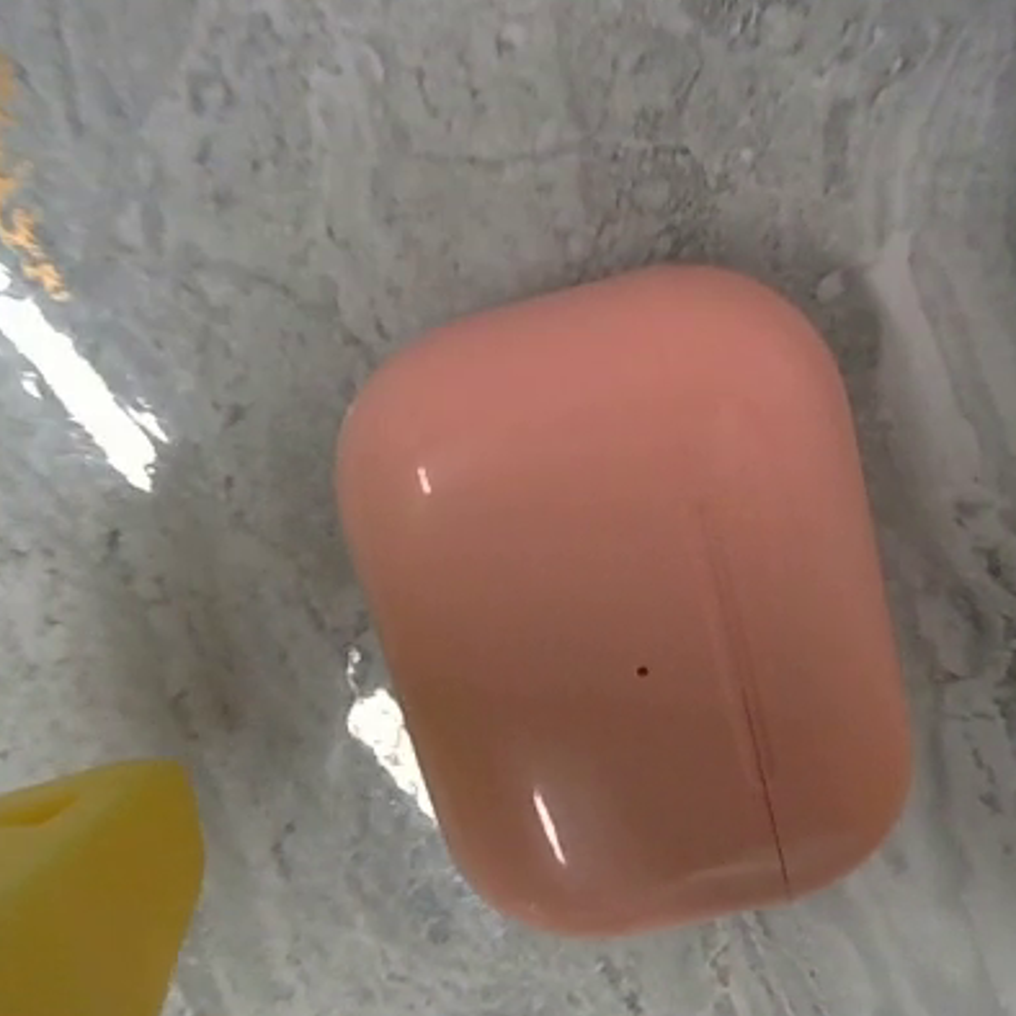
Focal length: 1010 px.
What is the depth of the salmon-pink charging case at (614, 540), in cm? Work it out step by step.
Physical size: about 5.6 cm
Opposite edges: (553, 295), (708, 915)
Size in the image = sqrt((708 - 553)^2 + (915 - 295)^2) = 639 px
Depth = focal length * physical size / size in the image = 1010 * 5.6 / 639 = 8.9 cm
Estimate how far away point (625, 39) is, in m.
0.091
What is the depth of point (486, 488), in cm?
7.9
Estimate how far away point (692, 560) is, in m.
0.081
